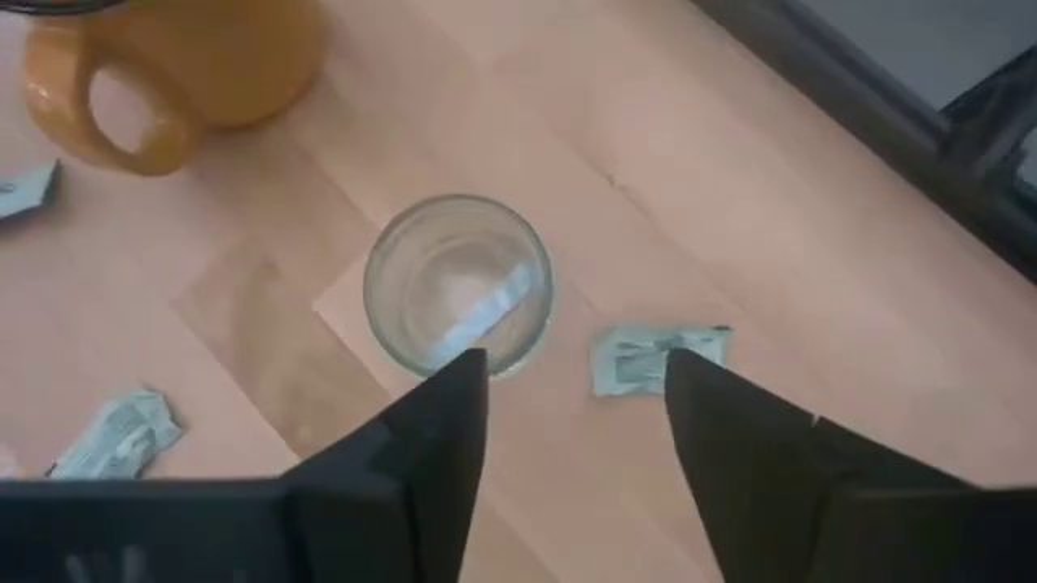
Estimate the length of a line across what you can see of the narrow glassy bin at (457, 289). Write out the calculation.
Real span ≈ 7.0 cm
Opposite edges: (363, 287), (551, 283)
Apparent span = √((551 - 363)² + (287 - 283)²) = 188 px
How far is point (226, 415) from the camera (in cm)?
23.5
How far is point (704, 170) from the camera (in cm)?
25.1
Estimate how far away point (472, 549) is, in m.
0.223
